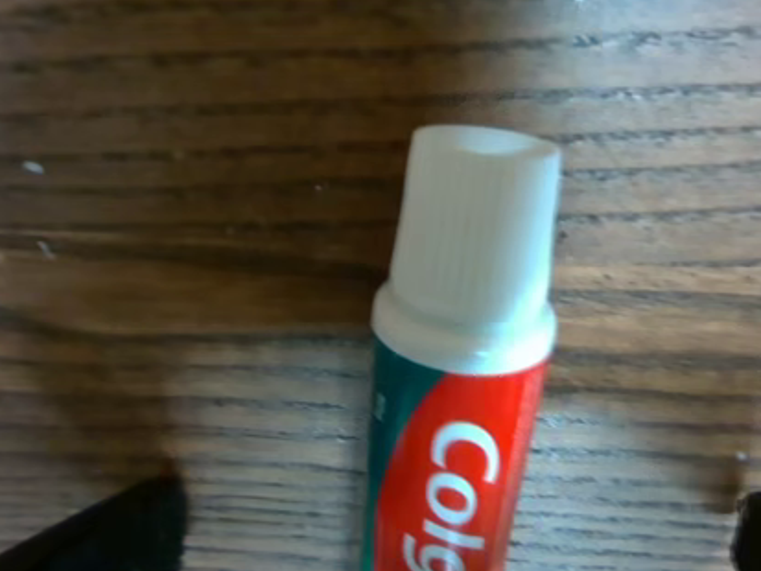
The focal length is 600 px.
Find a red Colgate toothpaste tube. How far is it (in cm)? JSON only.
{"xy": [465, 325], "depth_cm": 6.2}
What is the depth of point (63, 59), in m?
0.07
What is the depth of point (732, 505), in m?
0.10
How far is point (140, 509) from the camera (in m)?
0.08
